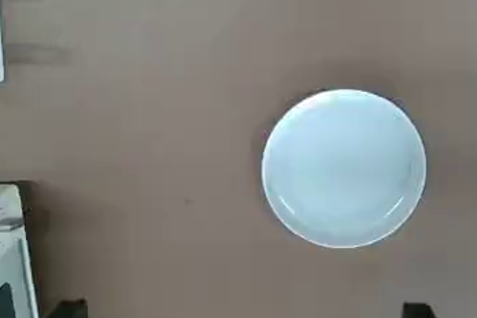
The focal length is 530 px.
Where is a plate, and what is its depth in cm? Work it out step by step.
Pixel: (343, 156)
Edges: (262, 168), (425, 168)
Apparent span = 425 - 262 = 163 px
Real span ≈ 18.6 cm
Distance from the camera = focal length × real span / apparent span = 530 × 18.6 / 163 = 60.5 cm
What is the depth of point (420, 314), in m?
0.128
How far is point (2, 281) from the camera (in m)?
0.556
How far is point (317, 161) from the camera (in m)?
0.614
